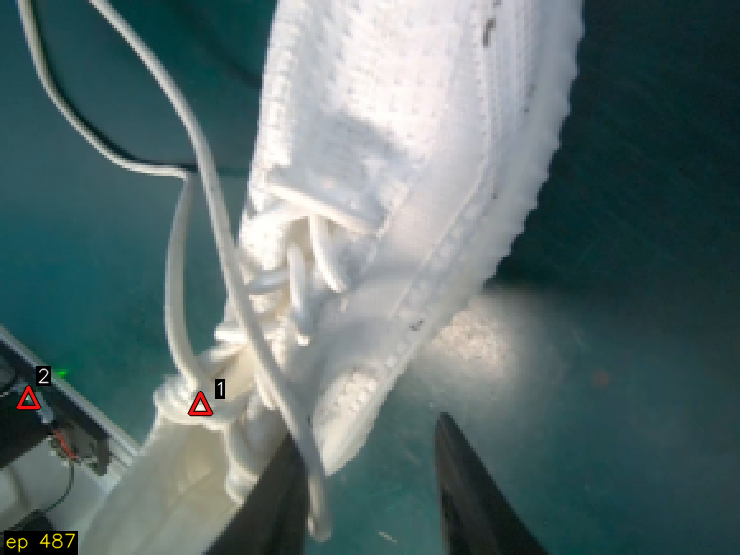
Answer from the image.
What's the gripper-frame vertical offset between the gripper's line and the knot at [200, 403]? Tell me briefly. Roughly 1.3 centimetres up.
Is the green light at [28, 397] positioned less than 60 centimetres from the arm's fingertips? yep
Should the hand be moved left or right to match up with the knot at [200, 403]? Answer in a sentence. For the knot at [200, 403], it's left.
